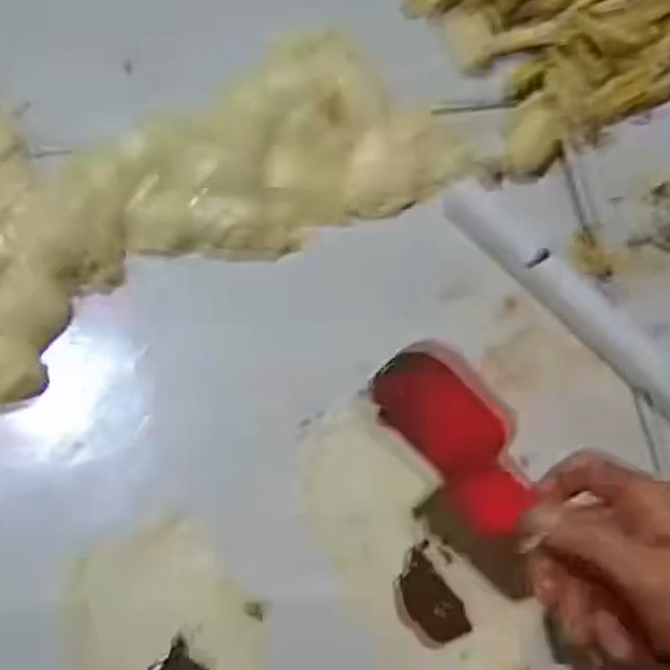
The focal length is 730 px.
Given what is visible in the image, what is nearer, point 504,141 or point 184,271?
point 184,271

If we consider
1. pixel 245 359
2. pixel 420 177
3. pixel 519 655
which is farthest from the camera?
pixel 420 177

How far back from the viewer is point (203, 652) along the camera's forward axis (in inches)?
15.45

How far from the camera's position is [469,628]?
40.8cm

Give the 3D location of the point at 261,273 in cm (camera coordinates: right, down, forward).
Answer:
(-4.8, -3.9, 47.7)

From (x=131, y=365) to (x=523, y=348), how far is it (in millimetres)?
251

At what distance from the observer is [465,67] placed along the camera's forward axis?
1.821ft

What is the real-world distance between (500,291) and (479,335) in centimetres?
3.6

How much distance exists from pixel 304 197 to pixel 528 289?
0.161 meters

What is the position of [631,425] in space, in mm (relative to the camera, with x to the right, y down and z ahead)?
(186, 57, 466)

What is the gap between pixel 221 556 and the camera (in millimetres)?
413

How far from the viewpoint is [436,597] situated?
412 millimetres

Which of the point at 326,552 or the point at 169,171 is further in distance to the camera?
the point at 169,171

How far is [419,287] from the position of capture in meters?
0.483

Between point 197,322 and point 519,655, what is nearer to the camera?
point 519,655

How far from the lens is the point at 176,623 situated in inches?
15.55

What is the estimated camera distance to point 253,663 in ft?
1.306

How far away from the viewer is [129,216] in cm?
47.5

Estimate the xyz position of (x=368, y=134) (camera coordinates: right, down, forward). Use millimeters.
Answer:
(22, -136, 514)

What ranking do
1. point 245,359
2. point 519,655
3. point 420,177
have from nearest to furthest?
point 519,655, point 245,359, point 420,177

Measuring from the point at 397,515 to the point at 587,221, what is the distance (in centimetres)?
24.1

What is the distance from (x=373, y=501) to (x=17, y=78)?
1.493 ft

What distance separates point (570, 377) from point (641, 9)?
27.5 cm
